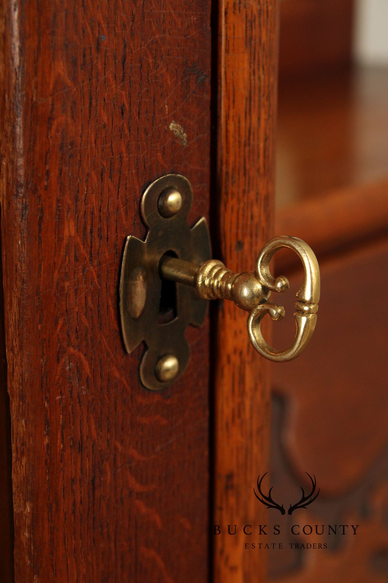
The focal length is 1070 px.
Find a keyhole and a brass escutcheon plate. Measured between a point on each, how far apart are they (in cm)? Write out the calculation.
Keyhole: at (168, 299), depth ≈ 30.2 cm
Brass escutcheon plate: at (151, 282), depth ≈ 29.0 cm
Offset across the image ≈ 0.6 cm
Depth offset = 30.2 - 29.0 = 1.2 cm
Total distance = √(offset across the image² + depth offset²) = √(0.6² + 1.2²) = 1.3 cm
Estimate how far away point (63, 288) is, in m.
0.271
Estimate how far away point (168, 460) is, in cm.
31.3
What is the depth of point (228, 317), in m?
0.314
